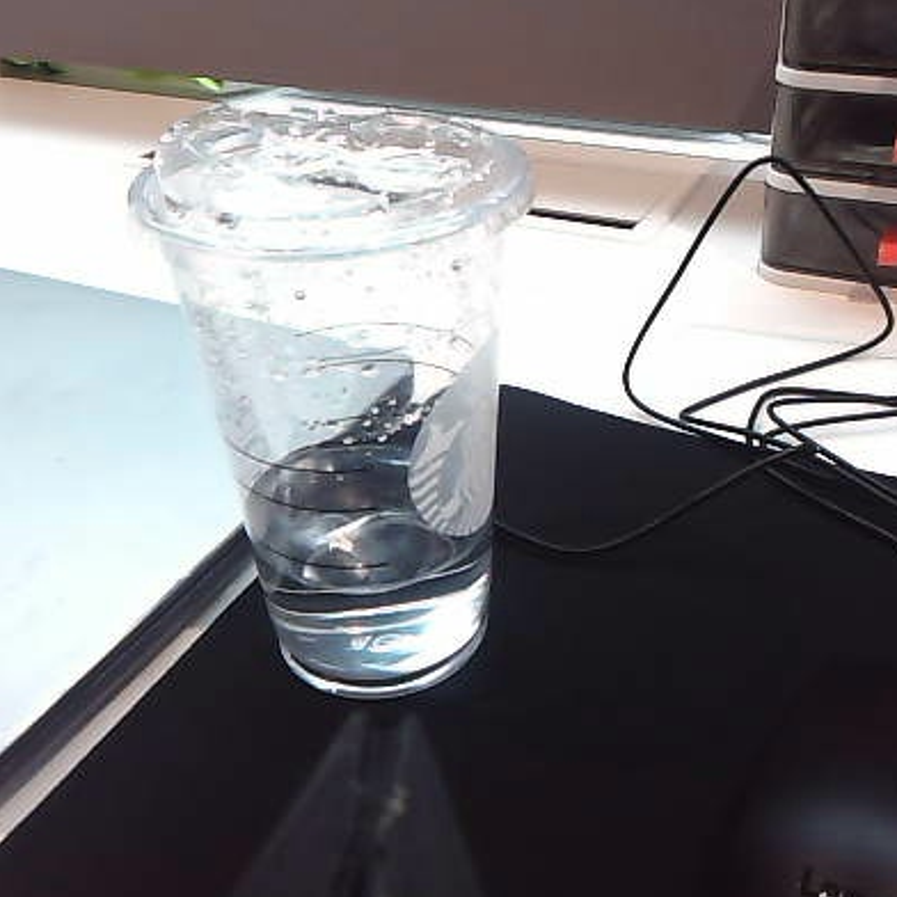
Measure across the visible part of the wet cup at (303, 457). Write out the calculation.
Actual span: about 14.9 cm
Opposite edges: (283, 654), (338, 114)
Span in the image = sqrt((338 - 283)^2 + (654 - 114)^2) = 543 px
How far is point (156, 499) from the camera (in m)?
0.351
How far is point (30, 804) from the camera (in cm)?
26.9
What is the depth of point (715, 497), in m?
0.364
